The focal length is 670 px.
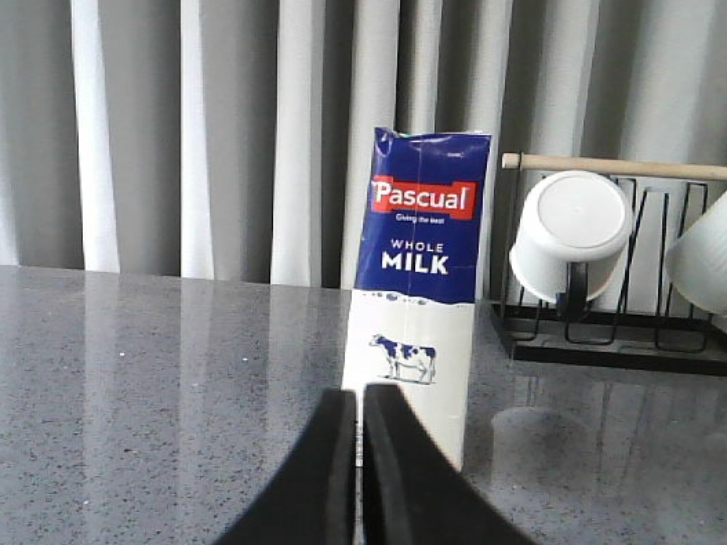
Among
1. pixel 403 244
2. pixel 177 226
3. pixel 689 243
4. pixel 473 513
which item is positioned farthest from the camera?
pixel 177 226

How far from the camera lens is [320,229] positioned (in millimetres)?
804

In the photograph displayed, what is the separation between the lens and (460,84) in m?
0.75

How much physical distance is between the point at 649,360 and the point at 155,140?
0.58 m

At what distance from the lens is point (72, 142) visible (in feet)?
2.64

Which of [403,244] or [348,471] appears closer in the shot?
[348,471]

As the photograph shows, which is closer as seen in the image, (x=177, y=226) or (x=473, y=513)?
(x=473, y=513)

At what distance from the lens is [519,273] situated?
615 mm

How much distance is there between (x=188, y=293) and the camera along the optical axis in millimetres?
746

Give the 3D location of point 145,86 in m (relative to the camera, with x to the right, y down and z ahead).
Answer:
(-0.245, -0.210, 0.766)

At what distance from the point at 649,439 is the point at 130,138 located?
612mm

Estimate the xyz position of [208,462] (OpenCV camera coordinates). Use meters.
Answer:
(-0.092, 0.113, 0.405)

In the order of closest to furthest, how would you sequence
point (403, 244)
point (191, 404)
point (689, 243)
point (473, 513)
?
point (473, 513) < point (403, 244) < point (191, 404) < point (689, 243)

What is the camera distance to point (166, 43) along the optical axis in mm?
766

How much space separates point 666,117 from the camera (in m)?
0.72

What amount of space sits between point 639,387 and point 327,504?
54.4 centimetres

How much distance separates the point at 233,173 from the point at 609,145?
426 millimetres

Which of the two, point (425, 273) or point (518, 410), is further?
point (518, 410)

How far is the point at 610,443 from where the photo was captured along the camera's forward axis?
0.46m

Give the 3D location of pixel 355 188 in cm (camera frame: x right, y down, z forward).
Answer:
(-0.9, -9.7, 77.5)

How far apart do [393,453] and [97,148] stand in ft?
2.48

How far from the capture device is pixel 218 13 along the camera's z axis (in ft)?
2.36

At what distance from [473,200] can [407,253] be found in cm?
4.6
